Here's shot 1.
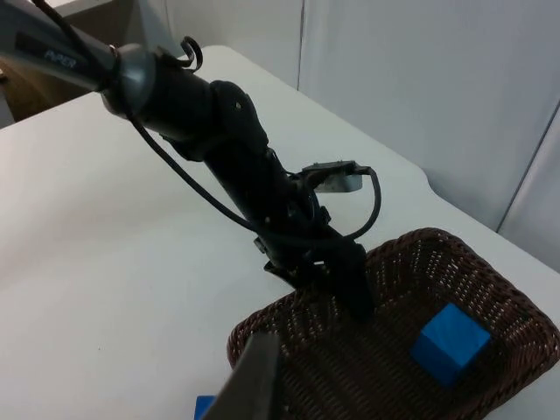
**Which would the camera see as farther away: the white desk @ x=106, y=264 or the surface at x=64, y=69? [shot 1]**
white desk @ x=106, y=264

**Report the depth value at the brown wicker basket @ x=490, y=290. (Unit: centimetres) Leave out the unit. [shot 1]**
57.8

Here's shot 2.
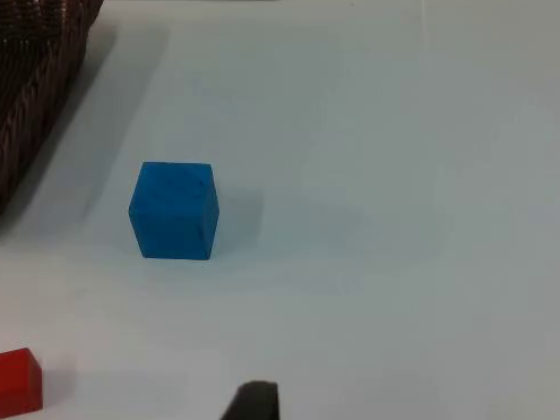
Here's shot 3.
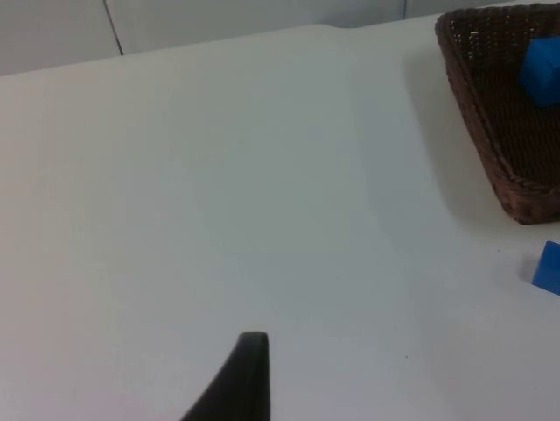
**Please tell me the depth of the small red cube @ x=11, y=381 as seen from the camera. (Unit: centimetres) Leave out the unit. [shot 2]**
40.8

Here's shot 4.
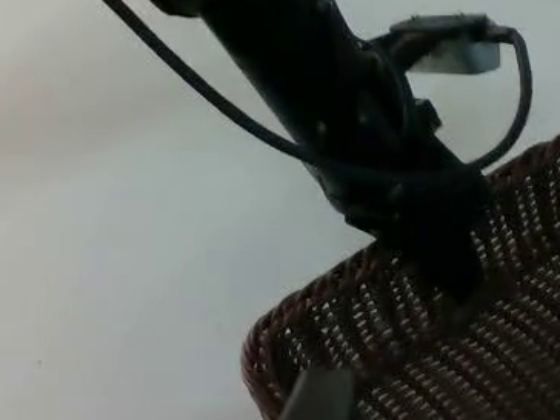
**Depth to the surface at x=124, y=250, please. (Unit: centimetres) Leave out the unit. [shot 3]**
51.1

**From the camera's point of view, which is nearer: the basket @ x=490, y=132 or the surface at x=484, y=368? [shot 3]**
surface at x=484, y=368

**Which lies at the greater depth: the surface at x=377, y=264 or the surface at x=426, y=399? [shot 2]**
surface at x=377, y=264

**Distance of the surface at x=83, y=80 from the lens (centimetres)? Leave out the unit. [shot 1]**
35.9

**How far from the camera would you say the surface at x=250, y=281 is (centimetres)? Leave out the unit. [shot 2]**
48.5

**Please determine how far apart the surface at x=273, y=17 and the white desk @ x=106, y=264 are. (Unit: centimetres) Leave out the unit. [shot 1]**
48.3

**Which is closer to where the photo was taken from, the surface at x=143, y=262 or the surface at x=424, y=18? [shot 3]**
surface at x=143, y=262

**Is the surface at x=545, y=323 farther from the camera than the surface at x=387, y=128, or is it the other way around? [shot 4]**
surface at x=545, y=323

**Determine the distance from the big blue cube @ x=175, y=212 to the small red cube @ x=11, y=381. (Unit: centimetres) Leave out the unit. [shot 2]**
14.4

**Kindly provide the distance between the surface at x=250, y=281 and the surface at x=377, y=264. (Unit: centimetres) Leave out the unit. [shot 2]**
9.1

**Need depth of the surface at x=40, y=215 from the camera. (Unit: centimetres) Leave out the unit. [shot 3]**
54.6

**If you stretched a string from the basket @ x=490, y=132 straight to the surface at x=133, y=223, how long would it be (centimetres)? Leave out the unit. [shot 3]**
34.7

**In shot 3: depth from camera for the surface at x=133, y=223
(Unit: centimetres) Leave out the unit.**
53.2

